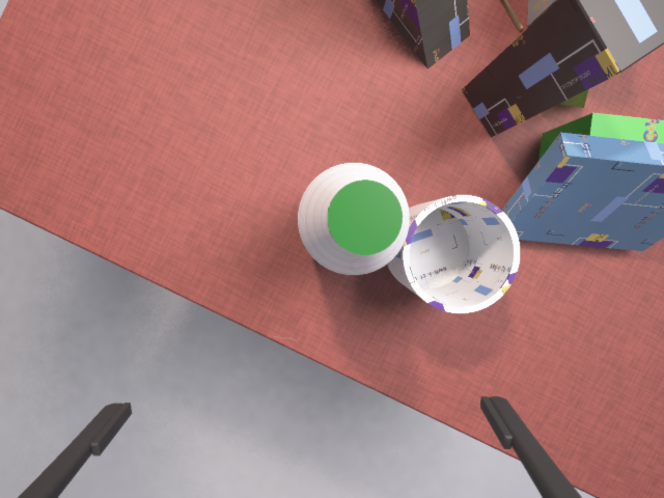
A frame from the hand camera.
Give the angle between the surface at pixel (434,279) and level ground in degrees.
0°
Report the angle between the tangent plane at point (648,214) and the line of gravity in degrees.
33°
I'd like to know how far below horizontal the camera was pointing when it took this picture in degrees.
86°
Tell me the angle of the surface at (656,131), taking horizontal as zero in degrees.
0°
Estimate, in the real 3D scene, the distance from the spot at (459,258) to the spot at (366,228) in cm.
18.4 cm
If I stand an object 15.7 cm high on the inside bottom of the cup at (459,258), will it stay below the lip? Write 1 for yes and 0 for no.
0
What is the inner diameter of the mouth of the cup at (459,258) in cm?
6.5 cm
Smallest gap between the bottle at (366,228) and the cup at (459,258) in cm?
0.8 cm
